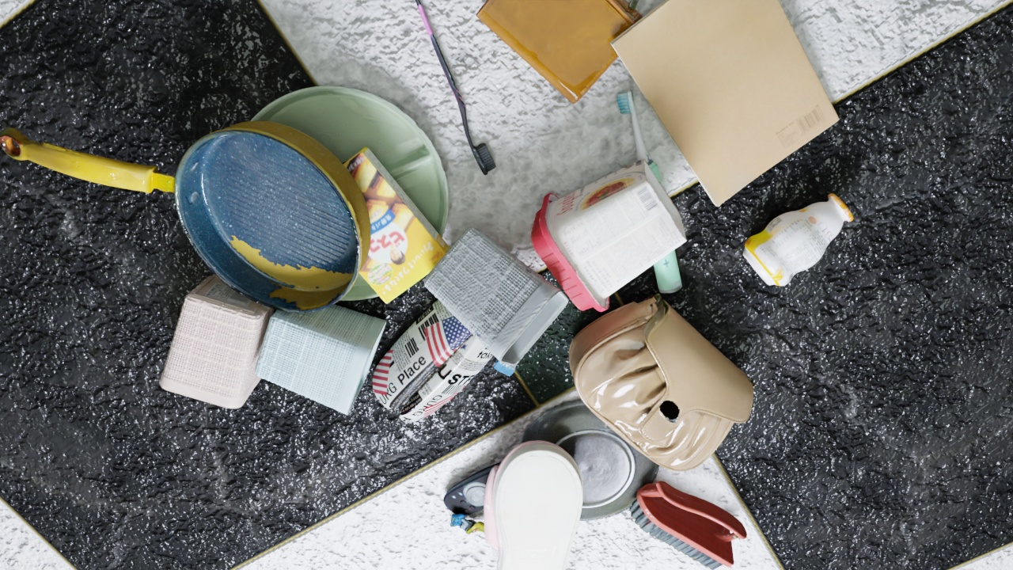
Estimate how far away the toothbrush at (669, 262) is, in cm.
76.3
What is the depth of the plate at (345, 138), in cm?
76.4
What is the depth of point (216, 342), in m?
0.747
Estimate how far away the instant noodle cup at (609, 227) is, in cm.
72.4
